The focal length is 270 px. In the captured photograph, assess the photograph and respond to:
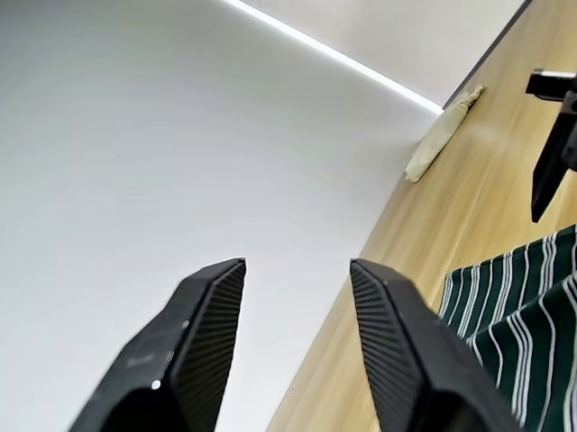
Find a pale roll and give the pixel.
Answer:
(439, 133)

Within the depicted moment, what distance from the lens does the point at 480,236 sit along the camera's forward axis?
320 mm

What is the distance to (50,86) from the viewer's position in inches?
28.44

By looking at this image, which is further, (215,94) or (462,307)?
(215,94)

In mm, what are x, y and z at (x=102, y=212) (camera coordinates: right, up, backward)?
(-439, 48, -632)

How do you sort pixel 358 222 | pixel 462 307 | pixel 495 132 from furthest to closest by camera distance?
pixel 358 222, pixel 495 132, pixel 462 307

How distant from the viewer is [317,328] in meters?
0.625

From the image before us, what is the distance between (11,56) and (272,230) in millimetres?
893

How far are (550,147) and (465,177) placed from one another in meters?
0.289

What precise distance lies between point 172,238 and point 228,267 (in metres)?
0.614

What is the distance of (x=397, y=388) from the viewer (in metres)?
0.061

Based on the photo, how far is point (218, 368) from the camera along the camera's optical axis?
71mm

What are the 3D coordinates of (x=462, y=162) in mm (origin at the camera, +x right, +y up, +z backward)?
(310, 130, -500)

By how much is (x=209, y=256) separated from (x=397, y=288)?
2.009ft

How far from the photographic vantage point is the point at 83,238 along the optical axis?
608mm

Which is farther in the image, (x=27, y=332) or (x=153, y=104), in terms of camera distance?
(x=153, y=104)

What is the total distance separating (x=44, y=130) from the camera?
26.68 inches

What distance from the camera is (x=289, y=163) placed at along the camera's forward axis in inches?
29.47
